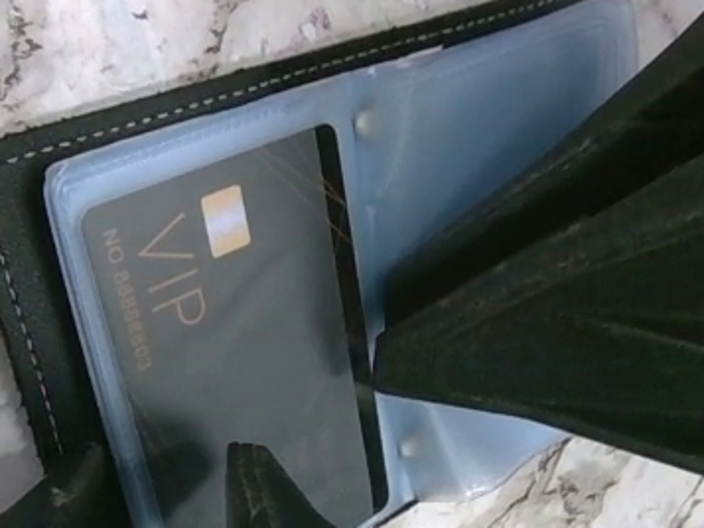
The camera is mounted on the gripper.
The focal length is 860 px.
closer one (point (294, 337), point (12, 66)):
Point (12, 66)
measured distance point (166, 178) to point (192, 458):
51 millimeters
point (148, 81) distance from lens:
144 millimeters
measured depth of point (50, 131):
131 millimeters
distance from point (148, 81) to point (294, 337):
53 millimeters
